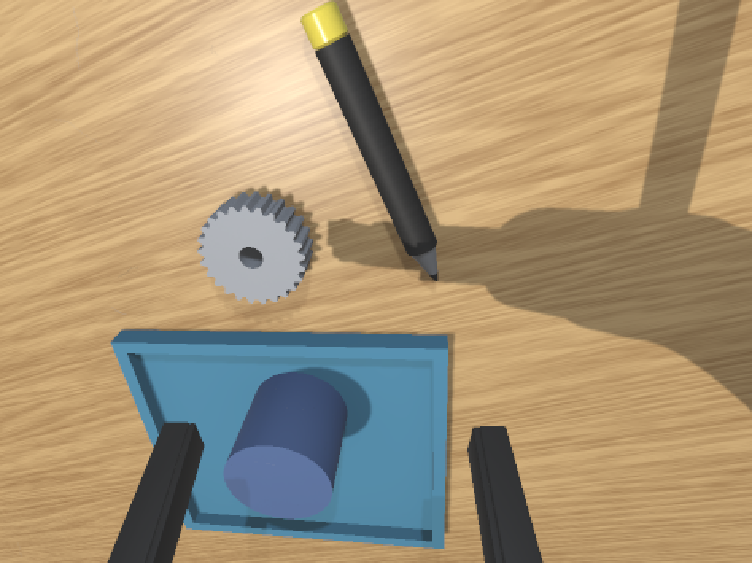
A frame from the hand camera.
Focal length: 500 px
<question>lateral offset of the cylinder located at x=288, y=447 from the gripper fingers? Roughly is fine.</question>
<answer>Just about 0.02 meters to the left.</answer>
<question>Which is closer to the gripper's jaws: the marker located at x=371, y=131, or the tray located at x=377, y=434?</question>
<answer>Closest is the marker.</answer>
<question>Within 0.02 meters, is the end effector aimed at the gear located at x=263, y=232? (yes/no)</question>
<answer>No</answer>
<question>Still short of the gear located at x=263, y=232 after the jaws advance 0.11 meters straight ahead? (yes/no)</question>
<answer>No</answer>
<question>left or right to line up w/ pixel x=385, y=469?</question>
<answer>For pixel x=385, y=469, it's right.</answer>
